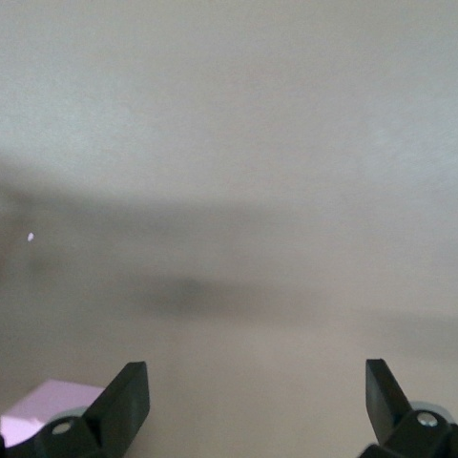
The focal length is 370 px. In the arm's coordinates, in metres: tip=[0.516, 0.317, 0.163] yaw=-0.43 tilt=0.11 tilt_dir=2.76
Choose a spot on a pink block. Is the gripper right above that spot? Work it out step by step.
Pink block: at (54, 400)
Spot straight below the gripper: (288, 276)
Offset right in the picture ~ -0.211 m
Offset up in the picture ~ -0.111 m
Picture right, in the arm's axes = (cos(yaw), sin(yaw)) = (cos(-0.43), sin(-0.43)) = (0.909, -0.417)
Picture up, in the arm's axes = (-sin(yaw), cos(yaw)) = (0.417, 0.909)
Move = offset right * picture right + offset up * picture up = -0.211 * (0.909, -0.417) + (-0.111) * (0.417, 0.909) = (-0.238, -0.013) m
New position = tip + move = (0.516, 0.317) + (-0.238, -0.013) = (0.278, 0.304) m
Distance to move = sqrt((-0.238)**2 + (-0.013)**2) = 0.238 m
Lined up (within 0.02 m)? 0.238 >= 0.02, so no
